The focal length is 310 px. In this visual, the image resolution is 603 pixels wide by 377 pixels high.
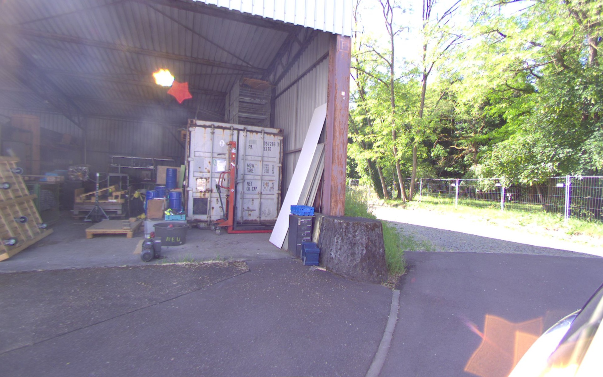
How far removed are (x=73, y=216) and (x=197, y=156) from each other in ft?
11.6

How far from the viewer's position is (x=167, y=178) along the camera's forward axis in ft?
28.0

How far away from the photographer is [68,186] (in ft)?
31.4

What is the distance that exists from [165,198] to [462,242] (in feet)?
24.4

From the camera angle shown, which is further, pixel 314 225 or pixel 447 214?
pixel 447 214

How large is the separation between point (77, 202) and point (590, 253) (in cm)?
1235

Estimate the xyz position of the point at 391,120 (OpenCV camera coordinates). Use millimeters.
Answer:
(6890, -4576, 22882)

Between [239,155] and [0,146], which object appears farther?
[0,146]

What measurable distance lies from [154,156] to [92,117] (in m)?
3.75

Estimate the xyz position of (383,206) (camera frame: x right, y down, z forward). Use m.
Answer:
(5.82, 1.42, 21.15)

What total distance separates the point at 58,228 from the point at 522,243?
37.2 feet

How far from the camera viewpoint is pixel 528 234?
1015 cm

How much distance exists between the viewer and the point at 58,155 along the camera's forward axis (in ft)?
48.2

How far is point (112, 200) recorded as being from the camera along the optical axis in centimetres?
838

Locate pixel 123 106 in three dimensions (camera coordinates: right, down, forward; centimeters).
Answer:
(-860, -374, 1545)

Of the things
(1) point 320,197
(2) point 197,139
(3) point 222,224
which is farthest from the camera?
(2) point 197,139

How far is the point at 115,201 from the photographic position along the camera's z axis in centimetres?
844

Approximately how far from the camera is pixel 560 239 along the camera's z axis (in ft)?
30.4

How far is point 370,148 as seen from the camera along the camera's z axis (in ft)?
78.4

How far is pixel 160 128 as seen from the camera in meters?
17.8

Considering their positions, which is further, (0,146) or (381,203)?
(381,203)

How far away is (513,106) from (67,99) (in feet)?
77.9

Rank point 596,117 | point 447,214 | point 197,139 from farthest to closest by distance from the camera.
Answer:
point 447,214 → point 596,117 → point 197,139
